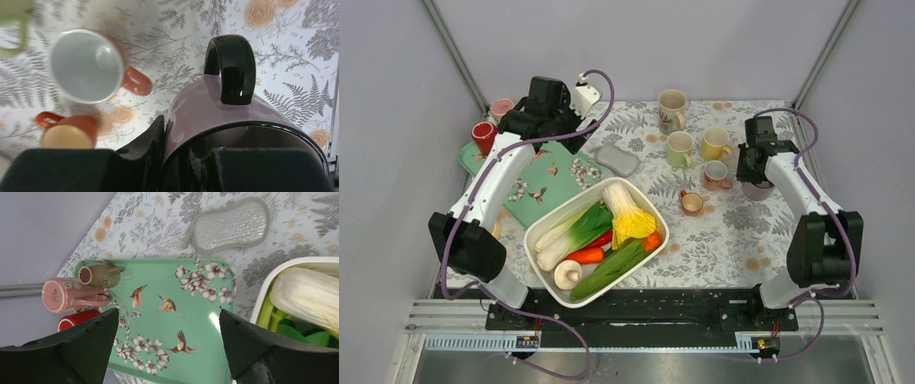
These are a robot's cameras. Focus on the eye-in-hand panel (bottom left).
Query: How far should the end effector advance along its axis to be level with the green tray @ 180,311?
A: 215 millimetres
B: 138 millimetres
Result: B
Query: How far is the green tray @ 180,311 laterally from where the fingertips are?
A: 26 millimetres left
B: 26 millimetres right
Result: B
